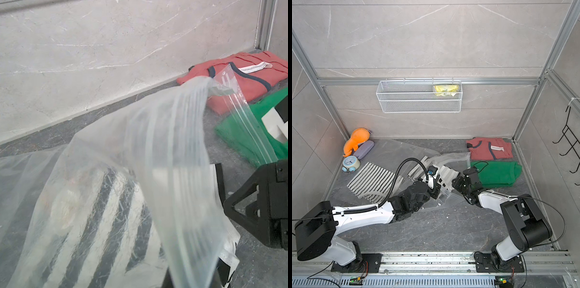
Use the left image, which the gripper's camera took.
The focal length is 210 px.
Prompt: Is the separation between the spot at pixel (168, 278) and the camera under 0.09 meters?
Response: yes

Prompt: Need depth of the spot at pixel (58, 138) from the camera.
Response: Close to 49.4 centimeters.

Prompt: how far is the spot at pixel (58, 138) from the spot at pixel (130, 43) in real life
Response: I get 26.0 centimeters.

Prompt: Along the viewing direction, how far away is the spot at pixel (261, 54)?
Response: Close to 55.1 centimeters.

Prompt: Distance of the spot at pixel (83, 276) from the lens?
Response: About 28.6 centimeters.

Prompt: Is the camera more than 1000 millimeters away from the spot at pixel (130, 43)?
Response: no

